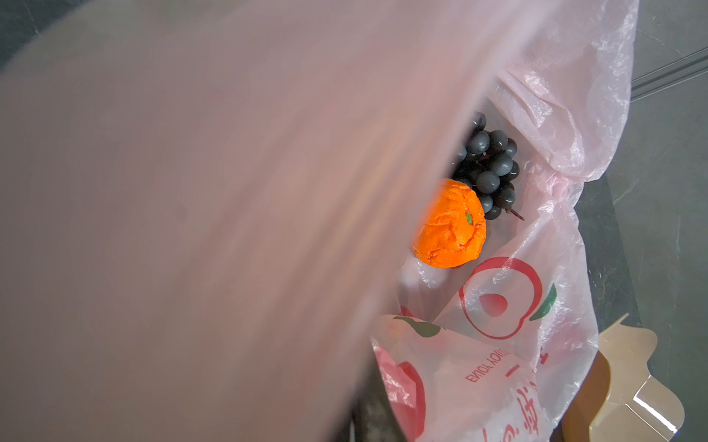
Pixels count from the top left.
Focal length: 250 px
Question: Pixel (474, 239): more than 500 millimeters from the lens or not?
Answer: No.

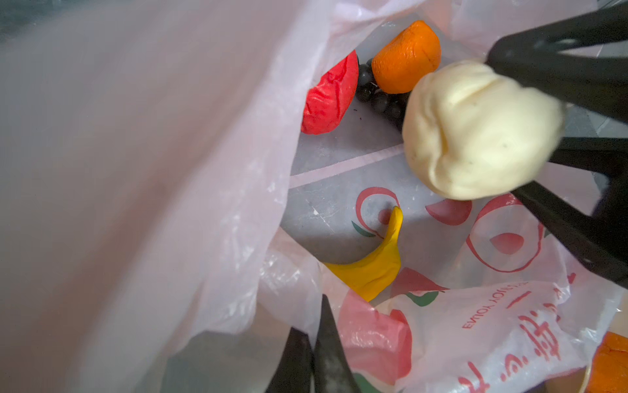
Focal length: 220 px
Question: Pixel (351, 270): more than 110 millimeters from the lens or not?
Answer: Yes.

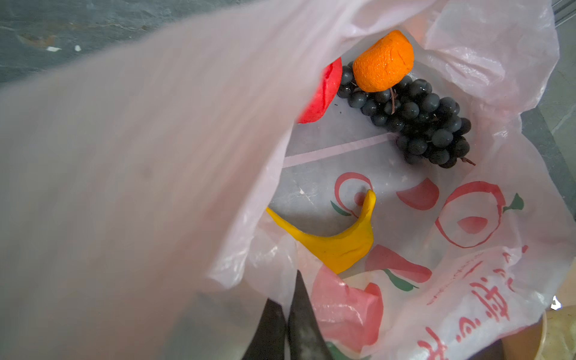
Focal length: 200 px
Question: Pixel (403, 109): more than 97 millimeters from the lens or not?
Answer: Yes.

